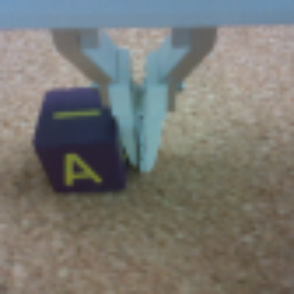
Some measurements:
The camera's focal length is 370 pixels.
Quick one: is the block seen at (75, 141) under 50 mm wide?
yes
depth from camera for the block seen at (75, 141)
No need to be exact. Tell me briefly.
Roughly 145 mm.
